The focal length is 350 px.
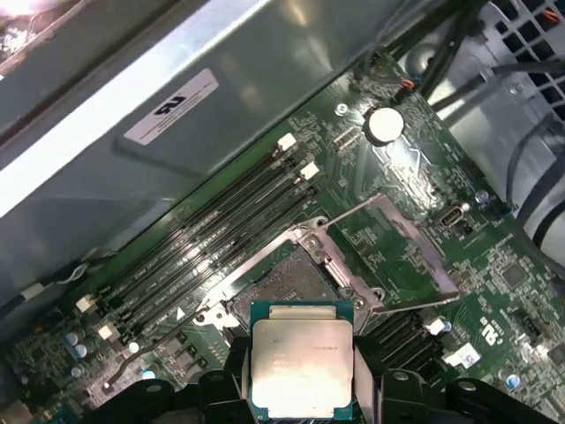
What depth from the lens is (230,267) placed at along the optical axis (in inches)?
8.48

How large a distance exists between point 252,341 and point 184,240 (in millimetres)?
90

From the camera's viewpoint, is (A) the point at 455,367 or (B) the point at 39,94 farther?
(A) the point at 455,367

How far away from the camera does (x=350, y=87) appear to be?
21.2 centimetres

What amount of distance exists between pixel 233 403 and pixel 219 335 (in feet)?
0.42

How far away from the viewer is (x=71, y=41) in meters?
0.06

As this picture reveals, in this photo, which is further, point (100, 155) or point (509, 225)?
point (509, 225)

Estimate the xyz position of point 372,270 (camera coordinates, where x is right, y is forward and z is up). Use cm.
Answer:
(5.6, 21.7, -3.3)

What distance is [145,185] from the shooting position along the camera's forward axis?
147 millimetres

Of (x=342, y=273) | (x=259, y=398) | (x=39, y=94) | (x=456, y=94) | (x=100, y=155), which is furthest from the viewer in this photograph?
(x=456, y=94)

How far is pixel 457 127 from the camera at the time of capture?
0.23 m

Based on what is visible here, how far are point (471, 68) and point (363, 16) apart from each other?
12.0 cm

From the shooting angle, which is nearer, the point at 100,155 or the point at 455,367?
the point at 100,155

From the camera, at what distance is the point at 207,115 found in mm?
126

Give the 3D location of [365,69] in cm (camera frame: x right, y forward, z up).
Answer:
(5.1, 21.0, 8.9)

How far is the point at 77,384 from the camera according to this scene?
0.721 ft

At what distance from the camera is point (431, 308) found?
0.706 feet

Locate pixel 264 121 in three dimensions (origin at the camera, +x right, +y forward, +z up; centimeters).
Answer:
(-0.9, 19.5, 5.3)

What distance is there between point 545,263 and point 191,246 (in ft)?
0.70

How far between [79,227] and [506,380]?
25.6 cm

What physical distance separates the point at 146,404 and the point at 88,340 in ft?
0.49

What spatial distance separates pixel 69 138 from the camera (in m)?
0.06

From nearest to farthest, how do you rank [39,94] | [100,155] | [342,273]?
[39,94]
[100,155]
[342,273]
